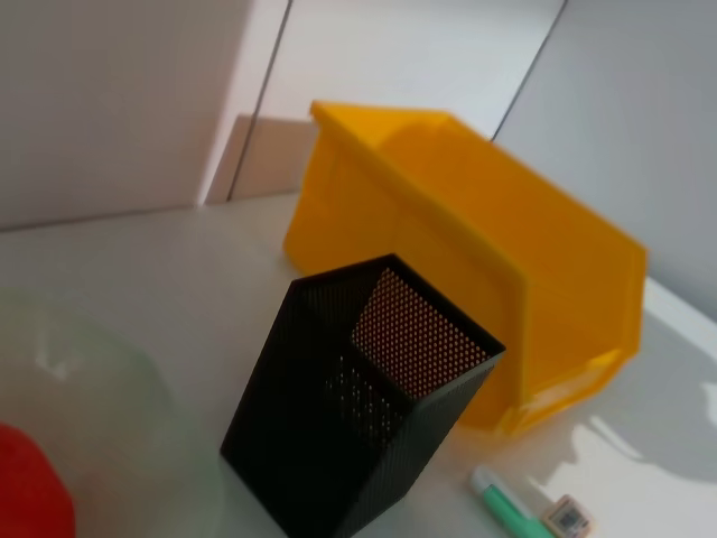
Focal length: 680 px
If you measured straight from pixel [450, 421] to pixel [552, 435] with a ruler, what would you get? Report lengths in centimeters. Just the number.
15.6
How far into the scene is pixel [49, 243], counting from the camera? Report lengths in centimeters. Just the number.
40.5
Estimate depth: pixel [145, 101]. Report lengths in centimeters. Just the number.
40.6
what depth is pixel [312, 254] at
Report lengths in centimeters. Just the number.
45.6
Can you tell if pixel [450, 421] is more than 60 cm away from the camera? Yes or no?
No.
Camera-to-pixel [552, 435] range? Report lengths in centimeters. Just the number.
43.5
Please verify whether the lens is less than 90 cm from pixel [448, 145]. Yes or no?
Yes.
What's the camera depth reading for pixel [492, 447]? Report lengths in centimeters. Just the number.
40.4
